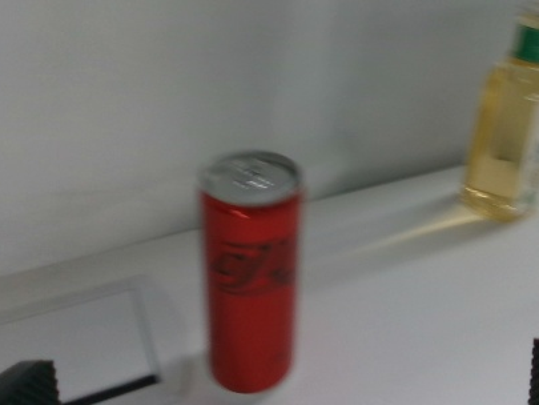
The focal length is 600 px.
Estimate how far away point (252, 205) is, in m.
0.294
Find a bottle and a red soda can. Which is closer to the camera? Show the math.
Bottle: at (526, 92), depth: about 44.4 cm
Red soda can: at (252, 192), depth: about 30.1 cm
Comparison: 30.1 < 44.4
Closer to the camera: red soda can
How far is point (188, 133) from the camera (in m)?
0.456
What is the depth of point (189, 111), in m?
0.447
